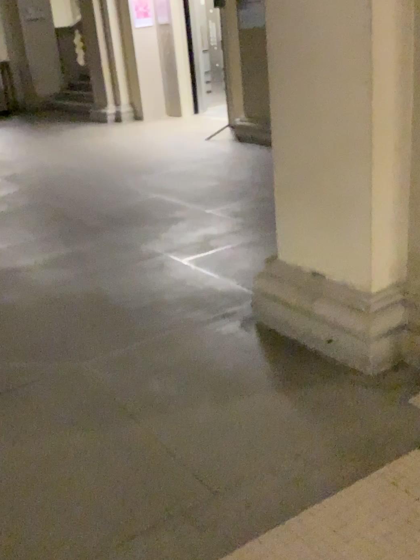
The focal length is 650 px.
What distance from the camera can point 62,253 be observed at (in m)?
4.21

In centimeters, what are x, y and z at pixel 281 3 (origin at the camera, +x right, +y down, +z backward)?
(26, -102, -244)

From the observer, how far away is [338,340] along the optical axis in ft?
8.36

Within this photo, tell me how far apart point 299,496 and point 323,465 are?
162 millimetres

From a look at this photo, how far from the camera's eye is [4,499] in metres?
1.97

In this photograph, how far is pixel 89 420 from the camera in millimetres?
2351

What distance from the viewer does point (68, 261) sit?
403cm

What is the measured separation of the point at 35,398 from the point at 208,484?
89cm

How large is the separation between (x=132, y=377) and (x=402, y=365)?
1049 millimetres

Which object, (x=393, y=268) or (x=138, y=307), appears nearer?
(x=393, y=268)

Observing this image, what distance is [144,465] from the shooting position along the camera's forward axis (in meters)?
2.08

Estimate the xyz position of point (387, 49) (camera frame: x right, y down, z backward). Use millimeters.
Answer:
(583, -759, -2190)

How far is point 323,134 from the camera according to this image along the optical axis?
7.99ft

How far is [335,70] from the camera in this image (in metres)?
2.30

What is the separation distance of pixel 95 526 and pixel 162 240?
260cm

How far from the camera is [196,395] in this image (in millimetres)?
2449

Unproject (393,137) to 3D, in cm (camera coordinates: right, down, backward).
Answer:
(64, -50, -231)

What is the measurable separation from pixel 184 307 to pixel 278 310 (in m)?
0.58

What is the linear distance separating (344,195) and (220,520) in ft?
4.10
